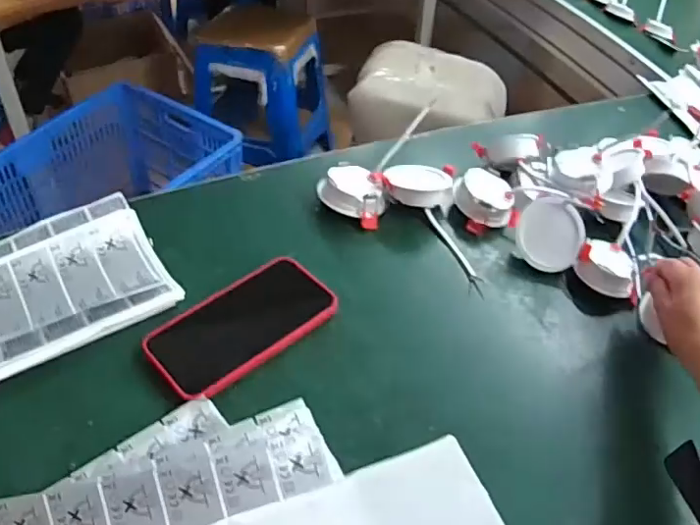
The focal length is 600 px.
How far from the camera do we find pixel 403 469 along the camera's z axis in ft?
1.435

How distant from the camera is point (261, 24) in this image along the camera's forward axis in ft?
7.505

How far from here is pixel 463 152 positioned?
684mm

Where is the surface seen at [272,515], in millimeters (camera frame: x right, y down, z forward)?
(-50, 181, 402)

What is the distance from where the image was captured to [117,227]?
22.39 inches

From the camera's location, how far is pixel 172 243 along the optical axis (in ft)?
1.991

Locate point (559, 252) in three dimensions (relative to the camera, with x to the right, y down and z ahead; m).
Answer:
(0.215, -0.011, 0.587)

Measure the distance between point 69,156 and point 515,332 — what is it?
1.308 m

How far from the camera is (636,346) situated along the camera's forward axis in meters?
0.543

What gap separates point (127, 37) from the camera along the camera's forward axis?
2.121 m

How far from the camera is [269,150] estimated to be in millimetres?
1610

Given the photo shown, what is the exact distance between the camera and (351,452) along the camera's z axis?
0.445 m

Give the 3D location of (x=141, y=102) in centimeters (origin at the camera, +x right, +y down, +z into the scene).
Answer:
(-52.7, -42.0, 145.1)
